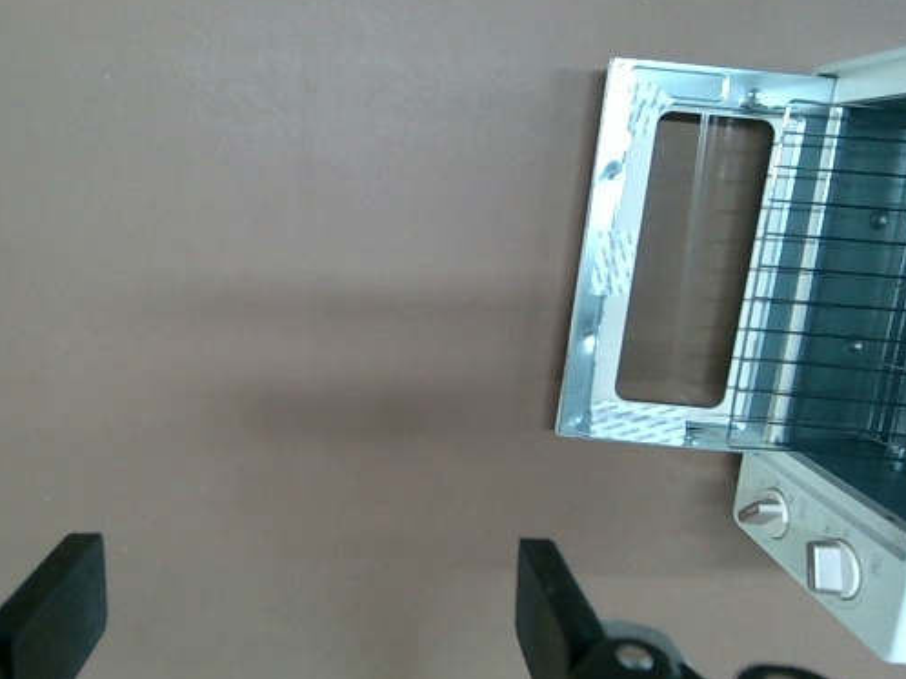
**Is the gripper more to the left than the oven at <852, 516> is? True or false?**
True.

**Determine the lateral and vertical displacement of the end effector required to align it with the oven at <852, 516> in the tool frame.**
Right: 319 millimeters, down: 123 millimeters.

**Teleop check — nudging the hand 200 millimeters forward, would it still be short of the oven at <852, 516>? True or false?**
True.

